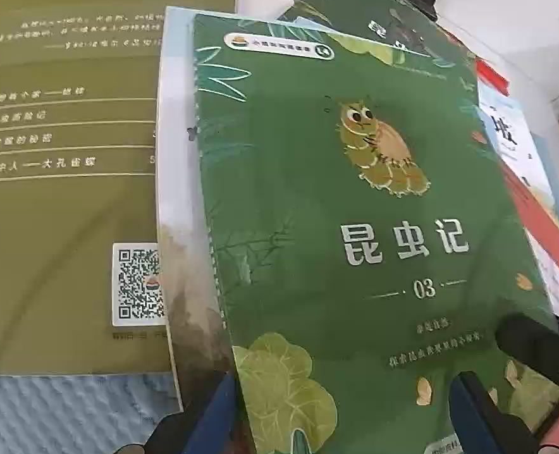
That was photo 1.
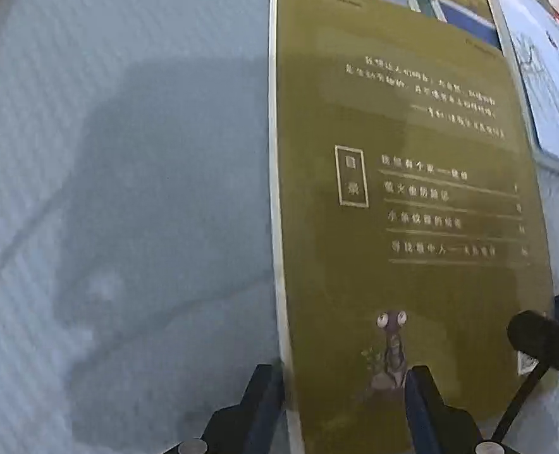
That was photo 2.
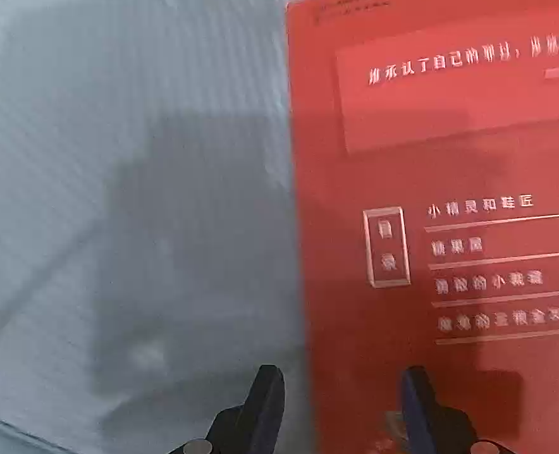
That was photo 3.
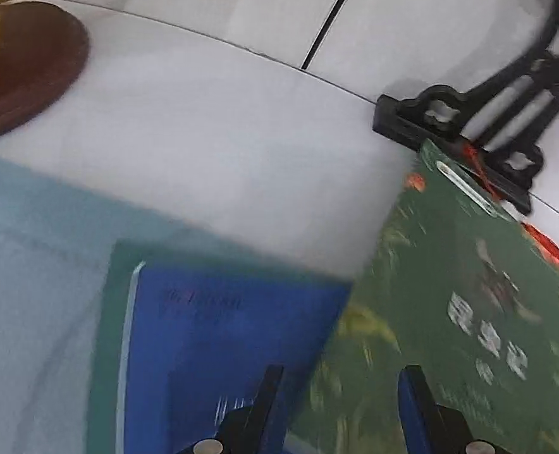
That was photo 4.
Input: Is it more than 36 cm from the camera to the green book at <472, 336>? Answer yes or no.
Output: No.
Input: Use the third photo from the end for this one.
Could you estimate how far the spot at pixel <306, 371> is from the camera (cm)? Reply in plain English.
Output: Looks like 12.2 cm.
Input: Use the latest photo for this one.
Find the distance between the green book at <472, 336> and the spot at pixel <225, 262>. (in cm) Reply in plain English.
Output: That's roughly 13.2 cm.
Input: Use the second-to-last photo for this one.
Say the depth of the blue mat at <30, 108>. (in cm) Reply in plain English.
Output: The camera is 9.1 cm from the blue mat at <30, 108>.
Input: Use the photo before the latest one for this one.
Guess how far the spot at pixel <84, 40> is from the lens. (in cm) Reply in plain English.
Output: Around 10.4 cm.
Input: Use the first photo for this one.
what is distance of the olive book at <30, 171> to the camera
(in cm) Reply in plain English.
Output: It's 12.9 cm away.
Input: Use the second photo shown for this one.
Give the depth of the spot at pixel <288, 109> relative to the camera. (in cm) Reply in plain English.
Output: I'd estimate 14.8 cm.
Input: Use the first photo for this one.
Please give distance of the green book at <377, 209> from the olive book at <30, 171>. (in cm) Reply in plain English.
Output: 14.3 cm or so.
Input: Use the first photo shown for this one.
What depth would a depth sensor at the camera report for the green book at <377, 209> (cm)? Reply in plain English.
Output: Roughly 15.8 cm.
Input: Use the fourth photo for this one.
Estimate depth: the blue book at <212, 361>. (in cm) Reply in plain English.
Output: About 13.9 cm from the camera.
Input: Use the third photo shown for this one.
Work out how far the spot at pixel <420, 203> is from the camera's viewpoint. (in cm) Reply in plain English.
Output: Close to 11.7 cm.
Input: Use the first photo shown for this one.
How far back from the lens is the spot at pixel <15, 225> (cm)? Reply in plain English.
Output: 12.0 cm from the camera.
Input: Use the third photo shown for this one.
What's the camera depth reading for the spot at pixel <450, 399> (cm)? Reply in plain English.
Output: About 10.4 cm from the camera.
